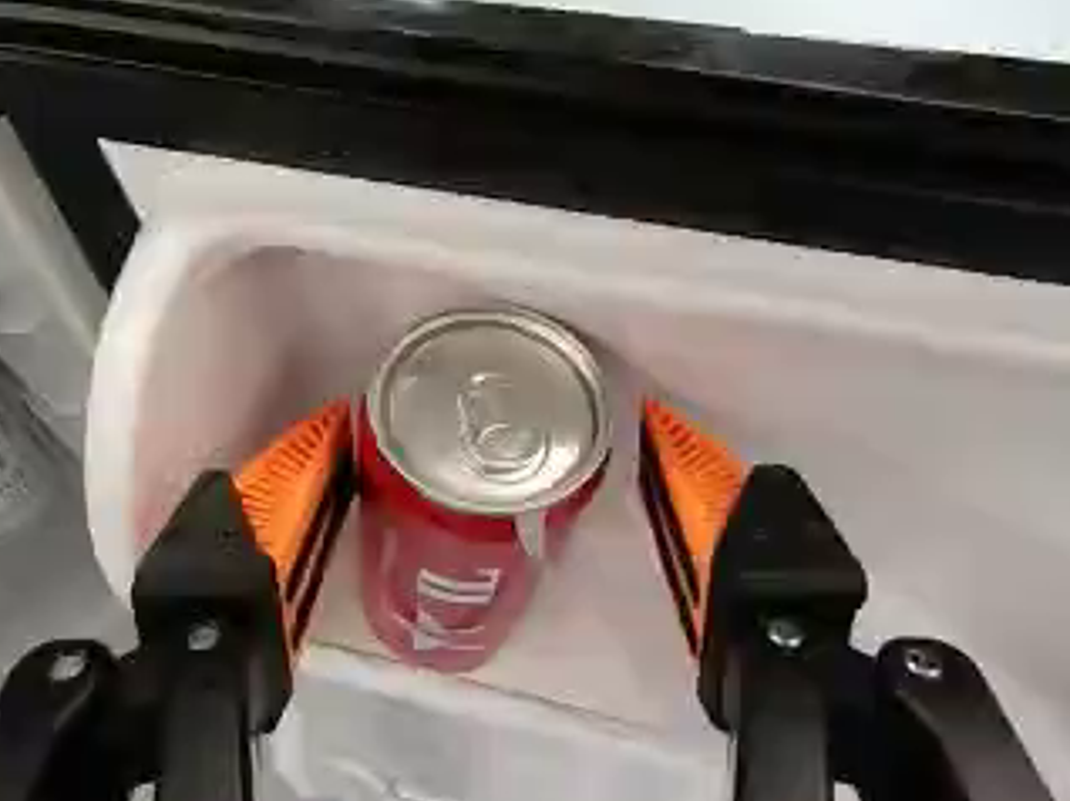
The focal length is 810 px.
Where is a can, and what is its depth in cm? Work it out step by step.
Location: (482, 425)
Edge pixels: (363, 421), (563, 539)
Size in the image = sqrt((563 - 363)^2 + (539 - 421)^2) = 232 px
Actual size ≈ 5.0 cm
Depth = focal length * actual size / size in the image = 810 * 5.0 / 232 = 17.5 cm
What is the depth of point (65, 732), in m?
0.110
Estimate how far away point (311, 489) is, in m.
0.162
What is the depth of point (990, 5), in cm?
173.1
